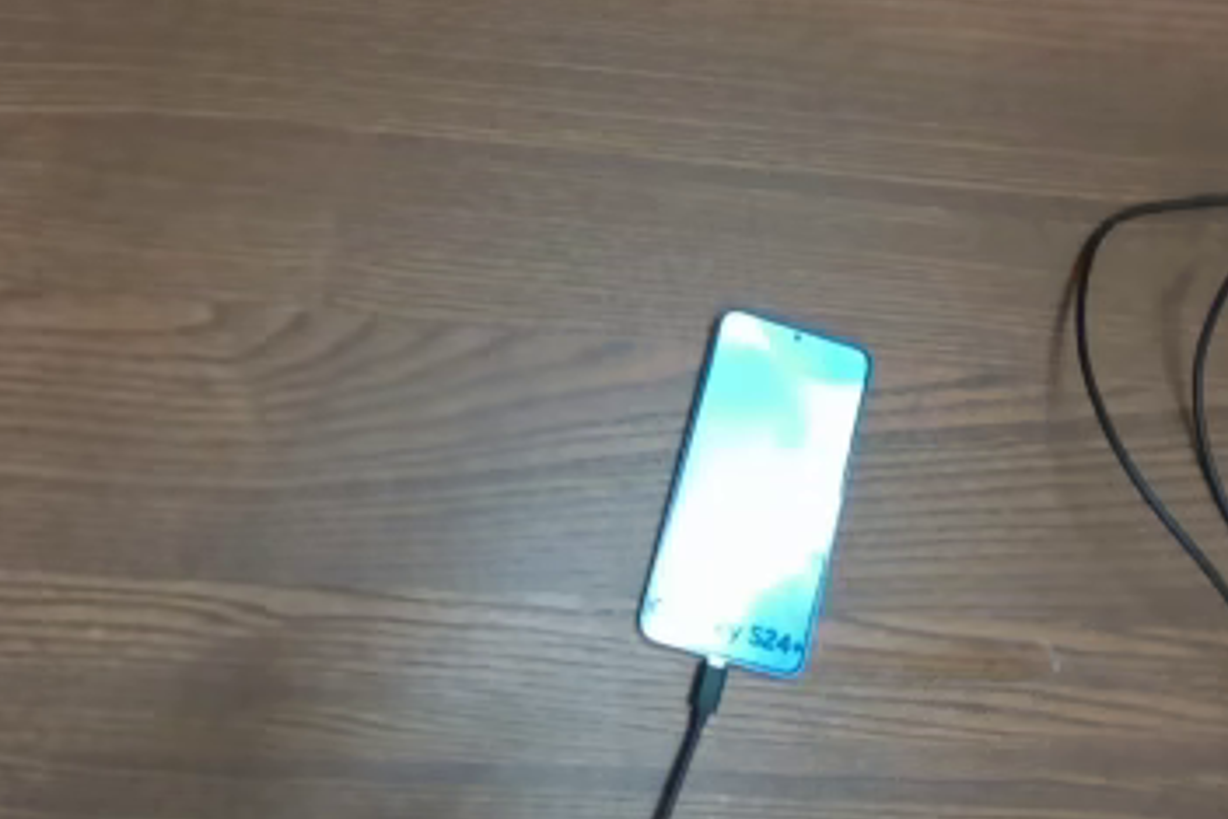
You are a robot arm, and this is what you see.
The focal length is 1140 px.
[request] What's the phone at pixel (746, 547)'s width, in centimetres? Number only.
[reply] 7.5
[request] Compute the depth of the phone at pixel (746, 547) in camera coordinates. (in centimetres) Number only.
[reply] 50.8
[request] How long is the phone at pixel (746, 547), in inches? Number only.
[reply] 6.2
